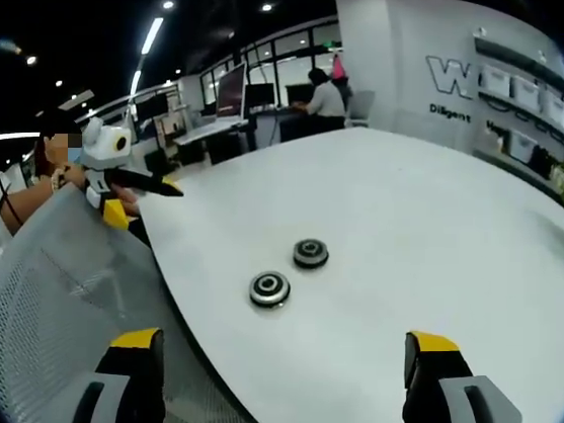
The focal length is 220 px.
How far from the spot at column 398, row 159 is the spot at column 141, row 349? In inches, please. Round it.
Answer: 29 inches
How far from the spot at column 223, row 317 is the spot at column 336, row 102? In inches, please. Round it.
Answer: 88 inches
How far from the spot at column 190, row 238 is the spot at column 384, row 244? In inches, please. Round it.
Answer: 12 inches
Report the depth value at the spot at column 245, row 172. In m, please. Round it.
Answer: 0.57 metres
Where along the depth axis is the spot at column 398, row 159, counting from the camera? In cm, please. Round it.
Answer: 60 centimetres
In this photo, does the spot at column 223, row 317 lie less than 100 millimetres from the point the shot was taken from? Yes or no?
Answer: No
